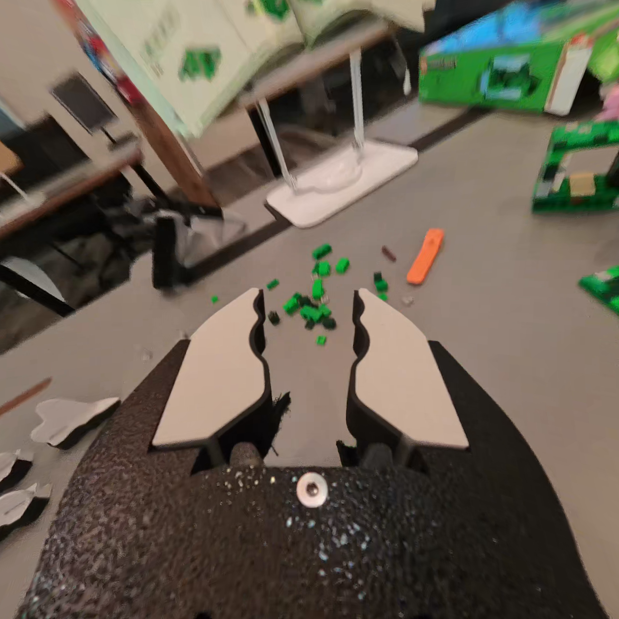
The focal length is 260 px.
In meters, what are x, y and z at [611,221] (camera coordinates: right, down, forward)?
(0.266, -0.077, 0.229)

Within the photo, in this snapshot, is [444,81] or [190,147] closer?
[444,81]

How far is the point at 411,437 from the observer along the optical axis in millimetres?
63

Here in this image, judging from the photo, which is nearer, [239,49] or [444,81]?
[239,49]

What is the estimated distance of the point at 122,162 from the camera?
1215 millimetres

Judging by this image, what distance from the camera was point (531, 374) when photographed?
0.581ft

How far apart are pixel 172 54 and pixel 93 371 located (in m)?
0.393

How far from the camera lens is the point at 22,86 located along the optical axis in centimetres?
232.8

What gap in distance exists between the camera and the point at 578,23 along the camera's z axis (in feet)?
1.087

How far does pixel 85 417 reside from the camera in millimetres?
299

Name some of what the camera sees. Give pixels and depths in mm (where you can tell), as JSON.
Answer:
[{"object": "green plate", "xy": [602, 288], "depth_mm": 191}, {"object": "green frame-shaped build", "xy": [583, 171]}, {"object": "green box", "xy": [502, 73], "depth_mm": 385}, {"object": "orange brick separator", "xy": [425, 256], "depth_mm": 265}]

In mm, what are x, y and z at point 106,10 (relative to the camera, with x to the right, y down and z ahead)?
(-192, -284, 247)

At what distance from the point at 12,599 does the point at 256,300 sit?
0.353 m

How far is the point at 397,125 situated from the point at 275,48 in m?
0.344

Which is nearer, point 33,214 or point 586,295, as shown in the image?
point 586,295

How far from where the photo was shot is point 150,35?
0.825 ft

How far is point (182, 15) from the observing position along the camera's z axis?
9.59 inches

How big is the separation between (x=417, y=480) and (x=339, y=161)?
518 millimetres
